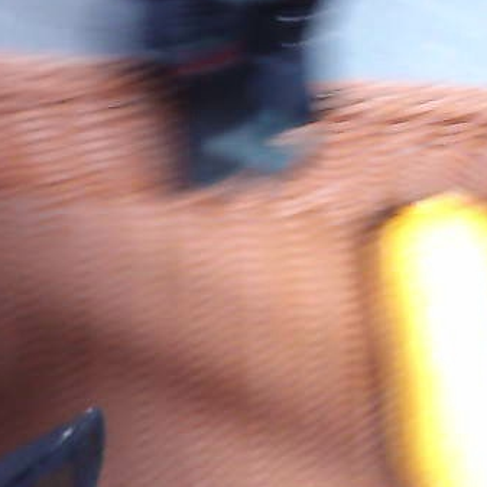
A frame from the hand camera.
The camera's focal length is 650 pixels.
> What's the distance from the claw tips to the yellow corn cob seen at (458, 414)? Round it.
14 centimeters
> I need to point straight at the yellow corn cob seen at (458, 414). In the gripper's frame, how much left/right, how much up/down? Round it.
right 5 centimeters, down 6 centimeters
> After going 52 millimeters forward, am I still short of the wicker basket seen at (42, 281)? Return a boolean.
true
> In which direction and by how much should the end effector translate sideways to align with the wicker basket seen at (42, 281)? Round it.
left 11 centimeters
